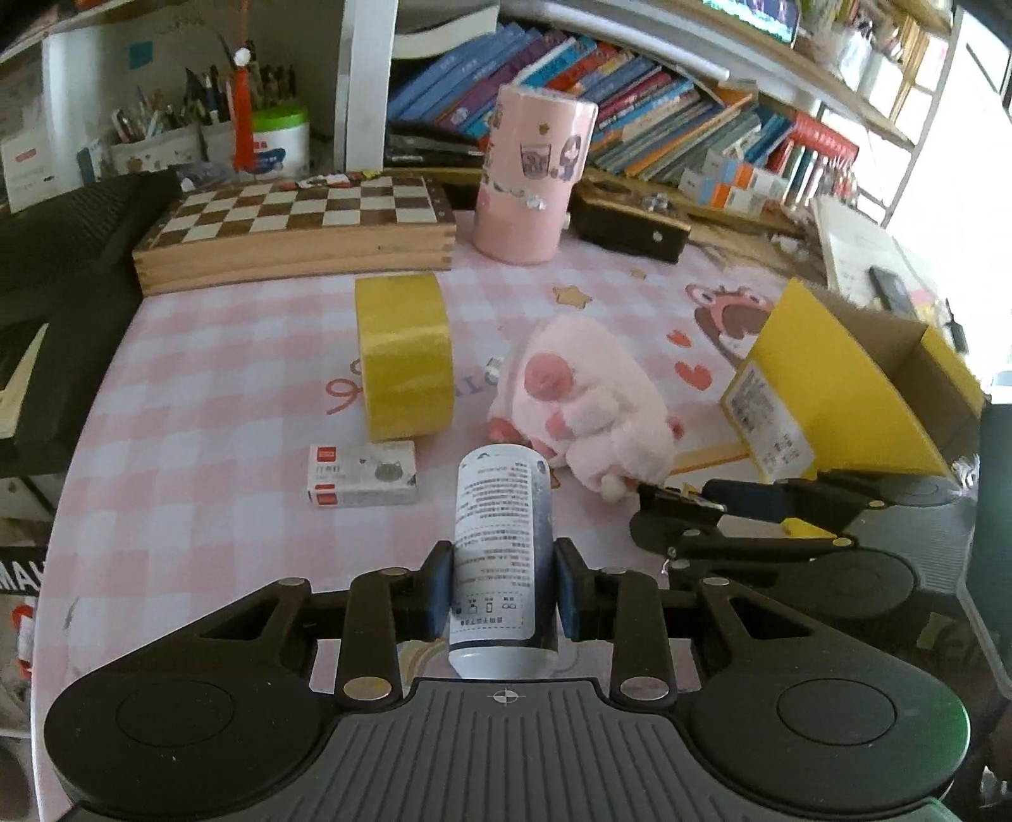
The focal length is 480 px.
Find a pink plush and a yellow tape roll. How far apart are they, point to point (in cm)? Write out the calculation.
Pink plush: at (574, 395), depth ≈ 21.9 cm
Yellow tape roll: at (405, 352), depth ≈ 21.2 cm
Offset across the image ≈ 8.0 cm
Depth offset = 21.9 - 21.2 = 0.7 cm
Straight-line distance = √(offset across the image² + depth offset²) = √(8.0² + 0.7²) = 8.0 cm
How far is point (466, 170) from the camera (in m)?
0.483
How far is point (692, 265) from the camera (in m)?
0.512
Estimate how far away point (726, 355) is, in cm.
39.2
